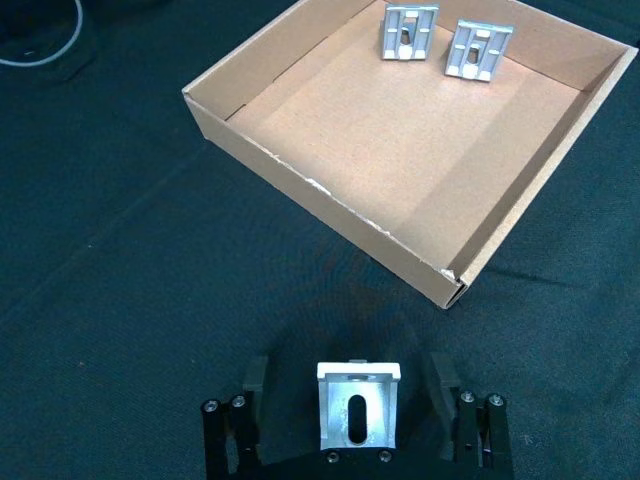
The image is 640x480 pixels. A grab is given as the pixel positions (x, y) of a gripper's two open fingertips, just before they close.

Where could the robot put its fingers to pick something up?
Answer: [[437, 60], [506, 68]]

